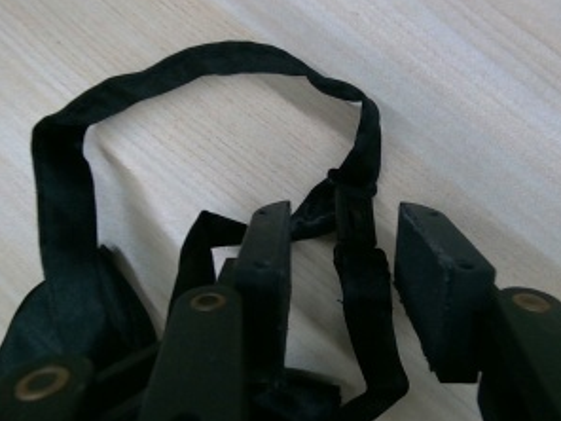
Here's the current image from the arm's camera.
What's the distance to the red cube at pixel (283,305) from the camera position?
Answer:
I can't tell, because I don't see any red cube.
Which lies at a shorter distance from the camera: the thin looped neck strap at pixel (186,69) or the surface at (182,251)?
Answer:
The surface at (182,251) is nearer the lens.
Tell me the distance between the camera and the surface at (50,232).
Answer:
About 12.2 centimetres.
